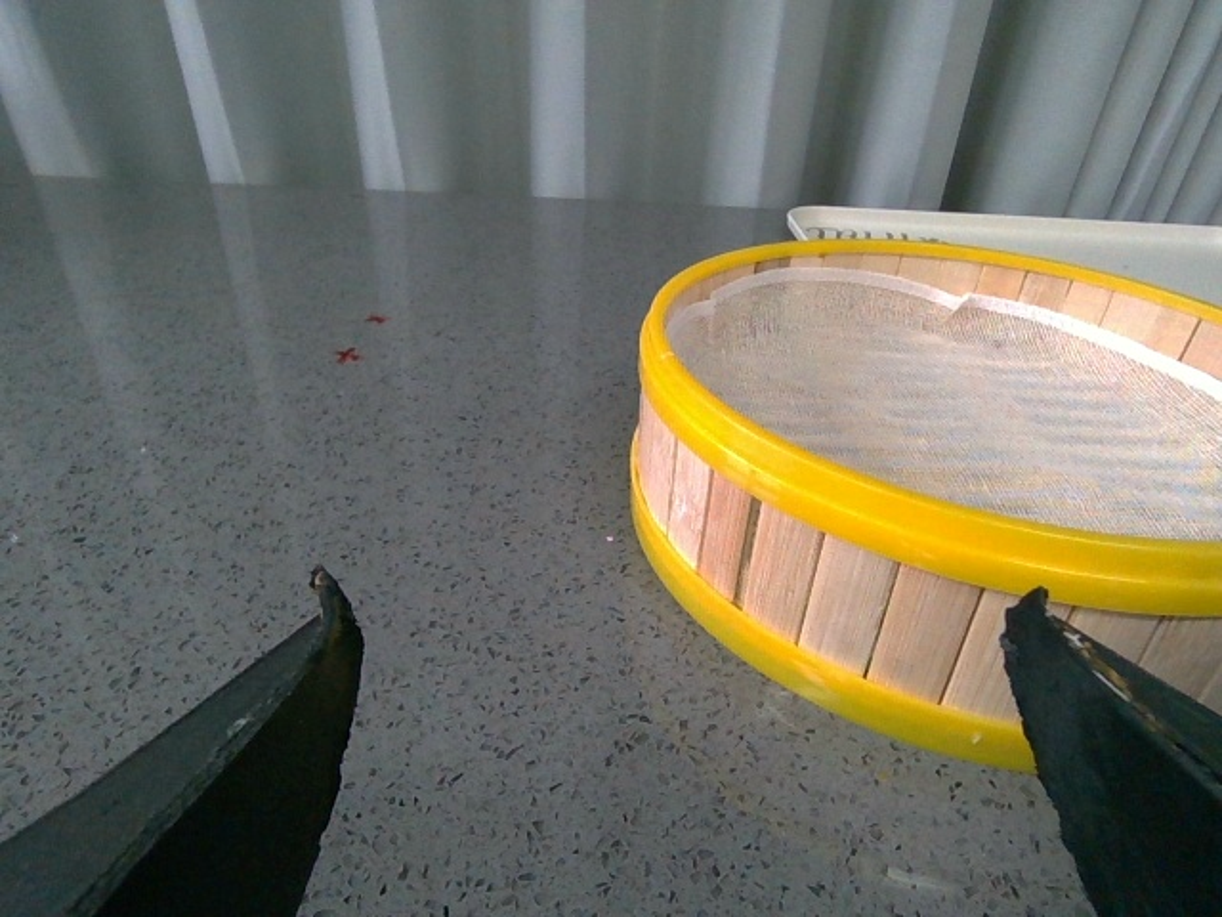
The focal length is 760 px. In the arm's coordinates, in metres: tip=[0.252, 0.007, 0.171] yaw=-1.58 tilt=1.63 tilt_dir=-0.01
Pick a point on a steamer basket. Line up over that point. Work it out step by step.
Steamer basket: pixel (860, 554)
Spot straight below the gripper: below the picture
Error right in the picture: about 0.049 m
Error up in the picture: about 0.066 m
Picture right, in the arm's axes = (cos(yaw), sin(yaw)) = (cos(-1.58), sin(-1.58)) = (-0.009, -1.000)
Picture up, in the arm's axes = (-sin(yaw), cos(yaw)) = (1.000, -0.009)
Move = error right * picture right + error up * picture up = 0.049 * (-0.009, -1.000) + 0.066 * (1.000, -0.009) = (0.066, -0.050) m
Target = tip + move = (0.252, 0.007) + (0.066, -0.050) = (0.318, -0.043) m
Distance to move = sqrt(0.066^2 + (-0.050)^2) = 0.083 m
Lined up already (within 0.02 m)? 0.083 >= 0.02, so no
